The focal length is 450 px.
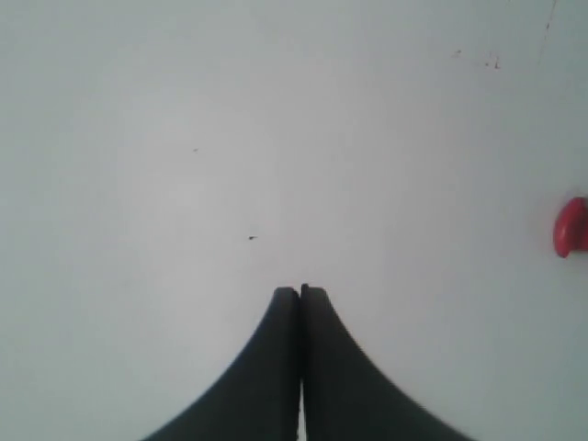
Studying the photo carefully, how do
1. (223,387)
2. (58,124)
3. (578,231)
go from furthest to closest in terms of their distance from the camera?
(58,124), (578,231), (223,387)

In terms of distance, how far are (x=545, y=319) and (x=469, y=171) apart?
0.262ft

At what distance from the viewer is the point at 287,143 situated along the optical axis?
0.220m

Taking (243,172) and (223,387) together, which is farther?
(243,172)

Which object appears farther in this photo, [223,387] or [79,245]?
[79,245]

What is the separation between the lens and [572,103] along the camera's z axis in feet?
0.692

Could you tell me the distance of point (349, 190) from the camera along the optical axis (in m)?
0.220

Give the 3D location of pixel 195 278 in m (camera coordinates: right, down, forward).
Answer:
(-0.049, 0.040, 0.228)

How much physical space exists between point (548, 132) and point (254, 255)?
15.1cm

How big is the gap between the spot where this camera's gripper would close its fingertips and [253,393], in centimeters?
5.0

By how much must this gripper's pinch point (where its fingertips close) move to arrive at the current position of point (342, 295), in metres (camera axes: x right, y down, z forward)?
(0.023, 0.015, 0.105)

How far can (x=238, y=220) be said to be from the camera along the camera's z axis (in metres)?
0.225

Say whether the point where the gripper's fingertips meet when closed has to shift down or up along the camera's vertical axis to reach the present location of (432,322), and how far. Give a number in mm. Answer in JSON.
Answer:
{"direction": "down", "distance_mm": 28}

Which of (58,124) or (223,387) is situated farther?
(58,124)

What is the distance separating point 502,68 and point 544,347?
13.5cm

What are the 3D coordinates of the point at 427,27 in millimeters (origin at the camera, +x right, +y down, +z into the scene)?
(63, -81, 212)

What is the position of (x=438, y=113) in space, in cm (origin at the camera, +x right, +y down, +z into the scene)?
(6.9, -4.1, 21.5)

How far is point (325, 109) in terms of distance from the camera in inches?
8.59

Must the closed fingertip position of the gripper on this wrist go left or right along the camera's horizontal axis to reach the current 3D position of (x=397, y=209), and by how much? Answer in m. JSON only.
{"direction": "right", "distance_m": 0.049}

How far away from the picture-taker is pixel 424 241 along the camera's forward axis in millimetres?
220

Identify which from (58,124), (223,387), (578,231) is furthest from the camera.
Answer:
(58,124)

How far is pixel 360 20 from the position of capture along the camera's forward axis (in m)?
0.214

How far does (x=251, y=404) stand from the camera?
0.221 feet

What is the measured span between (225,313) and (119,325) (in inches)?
2.16

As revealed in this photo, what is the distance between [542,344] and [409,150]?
0.114m

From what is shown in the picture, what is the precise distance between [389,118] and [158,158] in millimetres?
114

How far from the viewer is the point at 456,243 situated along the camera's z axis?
0.719 feet
